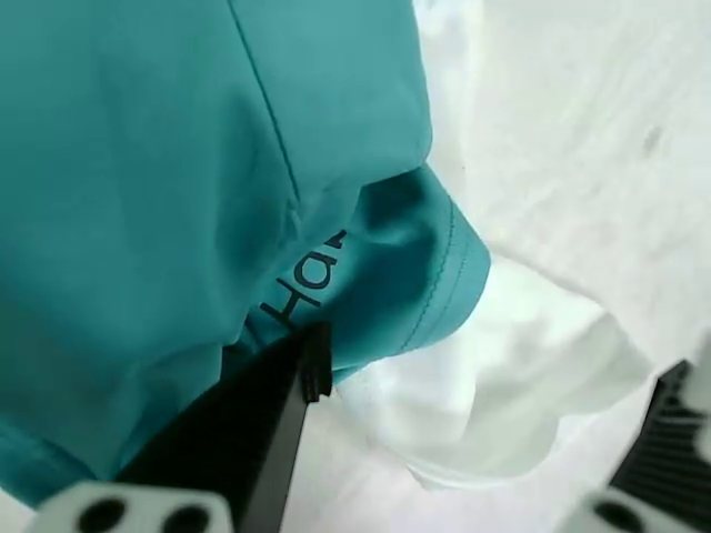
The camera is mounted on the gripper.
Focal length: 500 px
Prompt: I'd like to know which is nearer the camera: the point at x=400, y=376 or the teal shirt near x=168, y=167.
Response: teal shirt near x=168, y=167

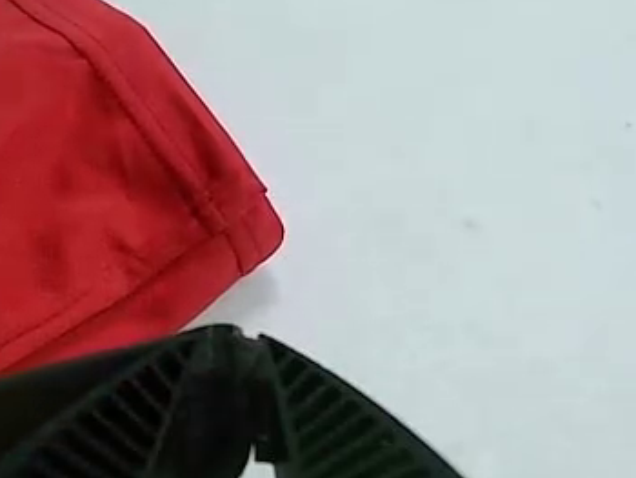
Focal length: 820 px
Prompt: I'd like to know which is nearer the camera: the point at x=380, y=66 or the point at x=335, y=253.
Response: point at x=335, y=253

